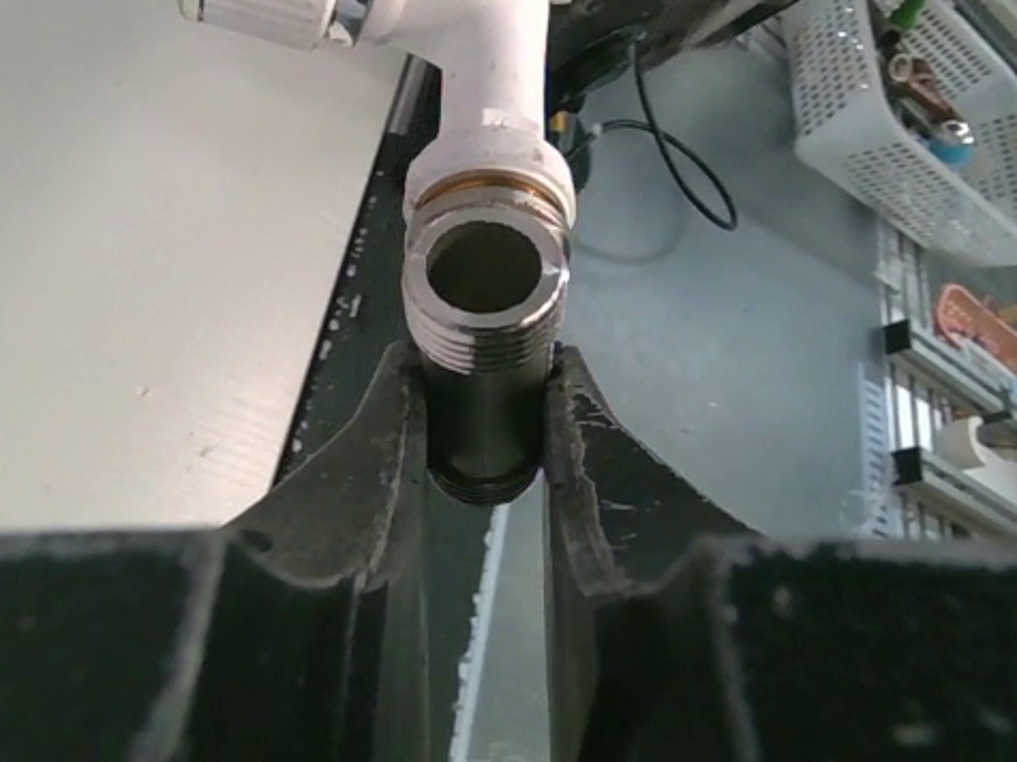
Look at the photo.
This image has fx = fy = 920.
The span of the metal fitting @ (489, 227) from edge to edge is 2.0 centimetres.
From the viewpoint of this photo, the metal fitting @ (489, 227) is 13.2 centimetres away.
Measured end to end, the metal fitting @ (489, 227) is approximately 4.7 centimetres.
Relative to the camera, the white perforated basket @ (981, 210) sits at a depth of 83.6 centimetres.
